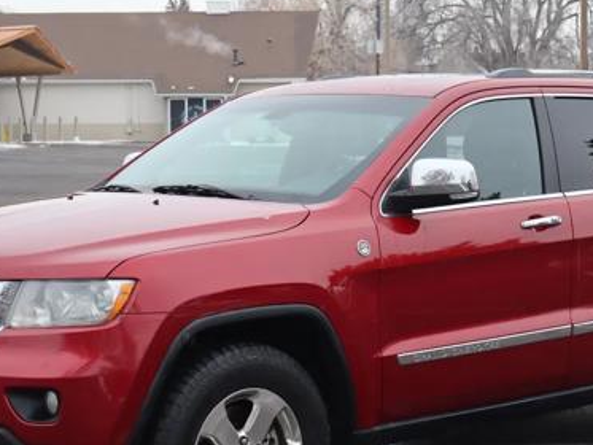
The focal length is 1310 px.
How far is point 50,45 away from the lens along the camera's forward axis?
57257 mm

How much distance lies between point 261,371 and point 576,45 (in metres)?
71.9

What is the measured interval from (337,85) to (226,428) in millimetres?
2022

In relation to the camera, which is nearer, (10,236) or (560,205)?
(10,236)

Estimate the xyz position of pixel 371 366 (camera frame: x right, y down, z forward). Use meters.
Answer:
(0.29, 0.55, 5.00)

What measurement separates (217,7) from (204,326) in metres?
71.8

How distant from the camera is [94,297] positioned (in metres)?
4.39

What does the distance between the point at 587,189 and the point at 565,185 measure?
141mm

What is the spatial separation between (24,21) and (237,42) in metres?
11.4

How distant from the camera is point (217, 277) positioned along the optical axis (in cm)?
459

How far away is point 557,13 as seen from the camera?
7615cm

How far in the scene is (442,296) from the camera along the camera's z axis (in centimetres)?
522

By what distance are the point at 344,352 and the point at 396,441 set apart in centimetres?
53

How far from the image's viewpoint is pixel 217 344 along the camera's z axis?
472cm

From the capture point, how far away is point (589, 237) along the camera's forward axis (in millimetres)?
5783

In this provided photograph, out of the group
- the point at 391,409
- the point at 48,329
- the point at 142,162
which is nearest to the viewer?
the point at 48,329

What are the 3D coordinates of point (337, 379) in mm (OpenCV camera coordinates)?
(157, 596, 4959)

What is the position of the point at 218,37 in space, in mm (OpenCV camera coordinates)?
(-3984, -9475, 67117)

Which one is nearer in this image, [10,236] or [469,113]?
[10,236]

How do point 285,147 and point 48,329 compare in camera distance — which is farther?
point 285,147

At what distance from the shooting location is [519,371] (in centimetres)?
553

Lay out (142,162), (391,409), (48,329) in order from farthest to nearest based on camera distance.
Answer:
(142,162)
(391,409)
(48,329)

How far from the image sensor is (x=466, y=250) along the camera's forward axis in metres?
5.28
